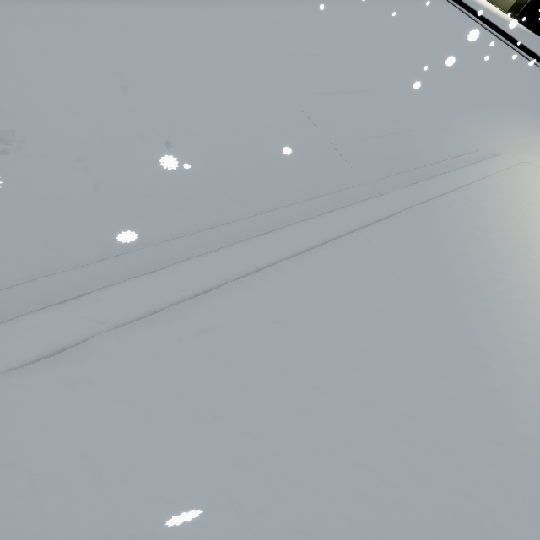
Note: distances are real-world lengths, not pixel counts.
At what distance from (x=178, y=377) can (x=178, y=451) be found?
471 mm

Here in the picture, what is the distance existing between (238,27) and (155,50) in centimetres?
242

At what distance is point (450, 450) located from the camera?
2.34m

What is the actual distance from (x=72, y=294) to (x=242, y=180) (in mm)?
2334

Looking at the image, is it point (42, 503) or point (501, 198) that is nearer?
point (42, 503)

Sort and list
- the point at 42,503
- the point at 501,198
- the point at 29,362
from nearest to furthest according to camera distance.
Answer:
the point at 42,503 → the point at 29,362 → the point at 501,198

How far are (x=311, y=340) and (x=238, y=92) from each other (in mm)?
4377

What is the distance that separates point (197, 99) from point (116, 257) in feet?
9.97

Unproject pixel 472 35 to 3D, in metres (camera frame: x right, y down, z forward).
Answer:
(3.73, -4.33, 4.99)

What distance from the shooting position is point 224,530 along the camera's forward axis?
5.54ft

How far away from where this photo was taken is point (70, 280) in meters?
2.33

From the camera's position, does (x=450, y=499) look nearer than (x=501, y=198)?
Yes

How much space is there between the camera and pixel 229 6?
6301 millimetres

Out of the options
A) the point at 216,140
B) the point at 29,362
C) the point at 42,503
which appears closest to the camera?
the point at 42,503

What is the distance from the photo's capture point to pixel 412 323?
2.91m

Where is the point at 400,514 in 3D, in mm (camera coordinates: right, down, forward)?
(965, 1808, 1999)

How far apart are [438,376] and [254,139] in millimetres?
3863

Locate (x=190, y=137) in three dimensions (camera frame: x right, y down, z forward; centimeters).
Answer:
(-110, -183, 373)

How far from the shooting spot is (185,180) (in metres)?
3.33

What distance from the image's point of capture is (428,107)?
6.70 meters

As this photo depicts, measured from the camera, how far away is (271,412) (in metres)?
2.09

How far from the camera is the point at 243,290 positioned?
253cm

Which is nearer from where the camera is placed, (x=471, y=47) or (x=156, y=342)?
(x=156, y=342)
